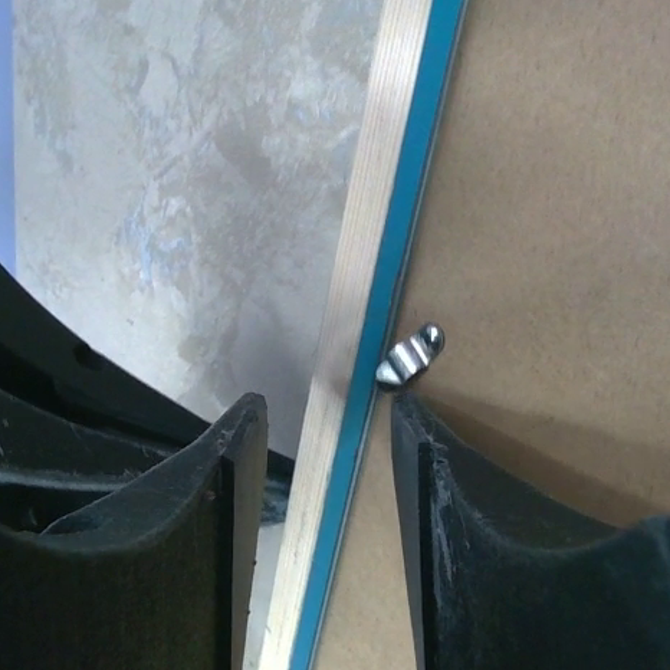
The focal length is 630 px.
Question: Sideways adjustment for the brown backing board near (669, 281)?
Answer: Around 2.3in to the right.

